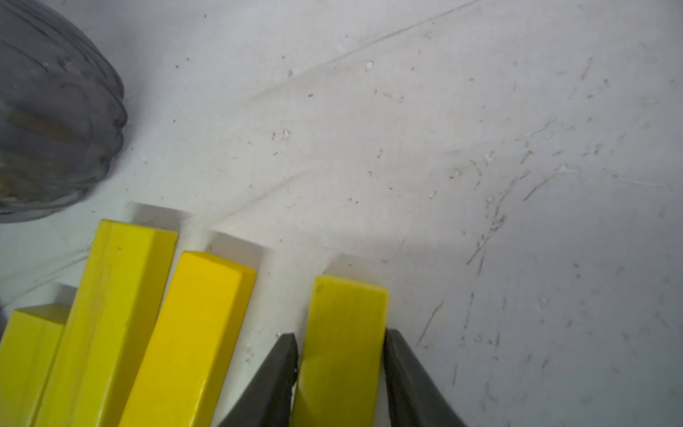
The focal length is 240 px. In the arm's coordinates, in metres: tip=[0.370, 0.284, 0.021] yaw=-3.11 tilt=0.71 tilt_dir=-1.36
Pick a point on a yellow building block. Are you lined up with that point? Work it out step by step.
Yellow building block: pixel (181, 375)
Spot straight below the gripper: (339, 347)
Gap right in the picture ≈ -0.061 m
Gap up in the picture ≈ -0.011 m
Picture right, in the arm's axes = (cos(yaw), sin(yaw)) = (cos(-3.11), sin(-3.11)) = (-1.000, -0.032)
Picture up, in the arm's axes = (-sin(yaw), cos(yaw)) = (0.032, -1.000)
Move = gap right * picture right + gap up * picture up = -0.061 * (-1.000, -0.032) + (-0.011) * (0.032, -1.000) = (0.061, 0.013) m
Goal = tip + move = (0.370, 0.284) + (0.061, 0.013) = (0.431, 0.297) m
Length of the move = sqrt(0.061^2 + 0.013^2) = 0.062 m
Lined up (within 0.02 m)? 0.062 >= 0.02, so no
